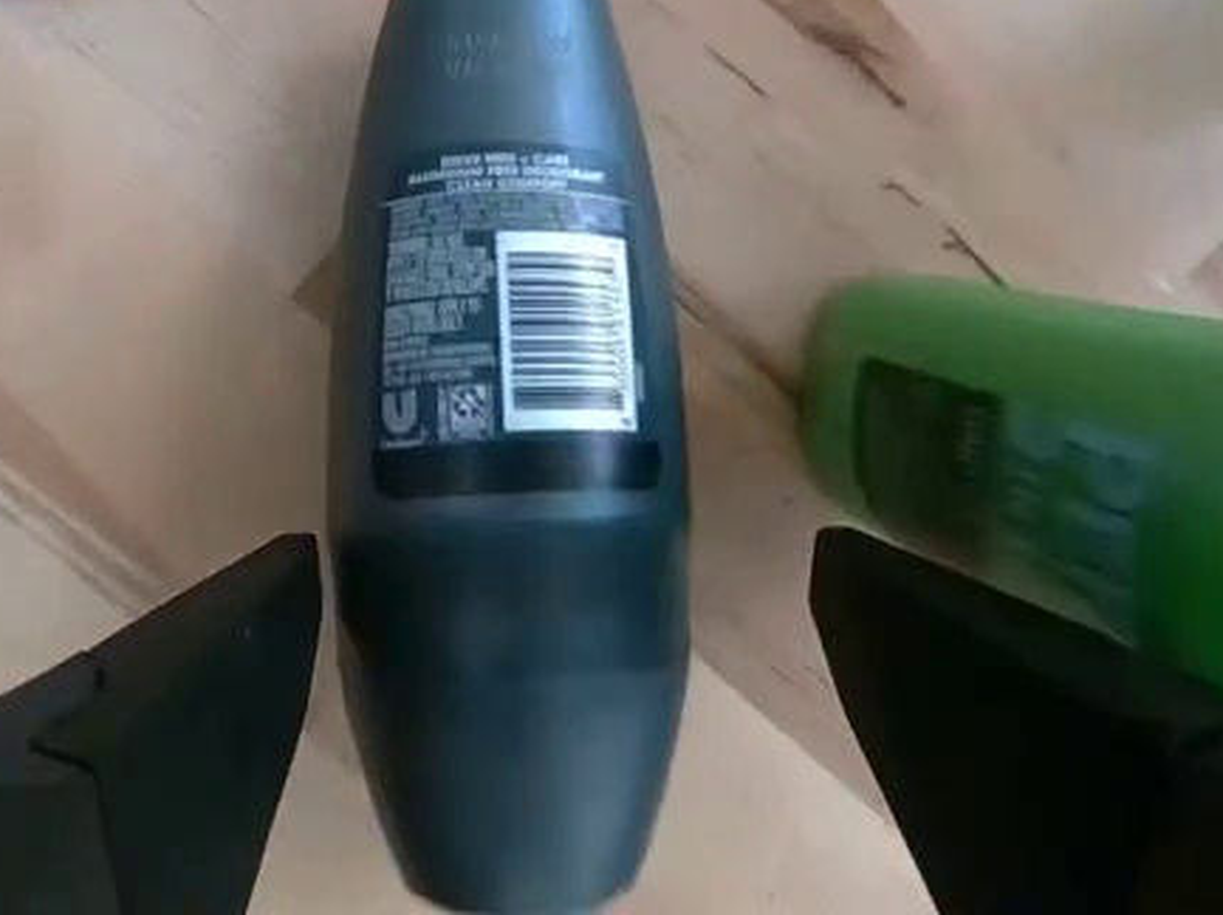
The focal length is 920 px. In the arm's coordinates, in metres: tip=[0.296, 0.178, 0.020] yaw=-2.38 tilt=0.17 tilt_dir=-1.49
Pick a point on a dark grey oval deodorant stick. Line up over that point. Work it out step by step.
Dark grey oval deodorant stick: at (506, 487)
Going straight down, the gripper lands at: (587, 564)
Gap right in the image ≈ -0.011 m
Gap up in the image ≈ 0.012 m
Image right, in the arm's axes = (cos(yaw), sin(yaw)) = (cos(-2.38), sin(-2.38)) = (-0.724, -0.690)
Image up, in the arm's axes = (-sin(yaw), cos(yaw)) = (0.690, -0.724)
Move = gap right * image right + gap up * image up = -0.011 * (-0.724, -0.690) + 0.012 * (0.690, -0.724) = (0.016, -0.001) m
Goal = tip + move = (0.296, 0.178) + (0.016, -0.001) = (0.312, 0.177) m
Distance to move = sqrt(0.016^2 + (-0.001)^2) = 0.016 m
Already lined up (within 0.02 m)? 0.016 < 0.02, so yes
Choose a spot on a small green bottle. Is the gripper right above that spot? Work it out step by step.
Small green bottle: at (1119, 453)
Going straight down, the gripper lands at: (587, 564)
Gap right in the image ≈ 0.043 m
Gap up in the image ≈ 0.020 m
Image right, in the arm's axes = (cos(yaw), sin(yaw)) = (cos(-2.38), sin(-2.38)) = (-0.724, -0.690)
Image up, in the arm's axes = (-sin(yaw), cos(yaw)) = (0.690, -0.724)
Move = gap right * image right + gap up * image up = 0.043 * (-0.724, -0.690) + 0.020 * (0.690, -0.724) = (-0.017, -0.044) m
Goal = tip + move = (0.296, 0.178) + (-0.017, -0.044) = (0.279, 0.134) m
Distance to move = sqrt((-0.017)^2 + (-0.044)^2) = 0.047 m
Lined up (within 0.02 m)? 0.047 >= 0.02, so no
